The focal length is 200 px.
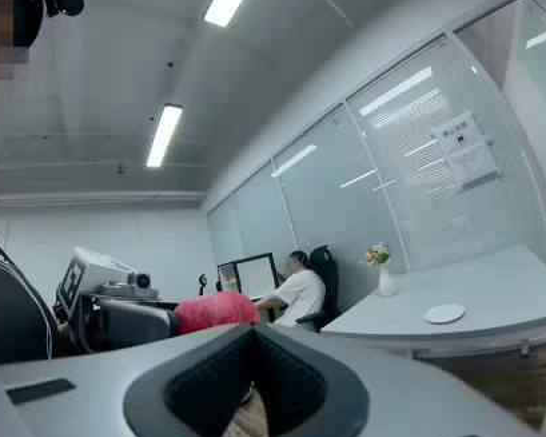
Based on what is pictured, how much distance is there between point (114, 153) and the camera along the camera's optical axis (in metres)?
3.081

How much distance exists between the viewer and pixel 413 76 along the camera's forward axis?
130.7 centimetres

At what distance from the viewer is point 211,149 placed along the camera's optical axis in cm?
379.2

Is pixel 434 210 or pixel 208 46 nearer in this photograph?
pixel 434 210

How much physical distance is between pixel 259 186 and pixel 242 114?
1.267m

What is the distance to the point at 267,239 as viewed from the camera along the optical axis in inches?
107.80

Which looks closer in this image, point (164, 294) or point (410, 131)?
point (410, 131)

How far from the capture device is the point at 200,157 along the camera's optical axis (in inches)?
153.50

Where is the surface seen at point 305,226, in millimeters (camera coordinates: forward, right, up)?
(2266, 362, -89)

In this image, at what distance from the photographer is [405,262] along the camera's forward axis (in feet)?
4.876

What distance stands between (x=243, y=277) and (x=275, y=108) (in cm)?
212.4

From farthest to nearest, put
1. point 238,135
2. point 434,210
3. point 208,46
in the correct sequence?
point 238,135 → point 208,46 → point 434,210

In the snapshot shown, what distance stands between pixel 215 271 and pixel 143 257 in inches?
55.67

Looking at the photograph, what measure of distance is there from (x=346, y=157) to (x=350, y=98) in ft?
1.911

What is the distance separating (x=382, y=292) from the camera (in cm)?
110.9

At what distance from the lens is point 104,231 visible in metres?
3.017

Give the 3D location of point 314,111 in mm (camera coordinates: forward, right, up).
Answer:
(2058, 458, 1162)

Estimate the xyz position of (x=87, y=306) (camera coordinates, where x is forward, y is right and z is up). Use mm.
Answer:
(146, -186, -88)

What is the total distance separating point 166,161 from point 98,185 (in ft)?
5.069

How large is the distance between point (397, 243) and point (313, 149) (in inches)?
49.97

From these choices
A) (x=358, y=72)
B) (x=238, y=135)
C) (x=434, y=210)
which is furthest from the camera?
(x=238, y=135)

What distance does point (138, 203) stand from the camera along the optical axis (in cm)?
355.1

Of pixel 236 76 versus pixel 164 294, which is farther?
pixel 164 294
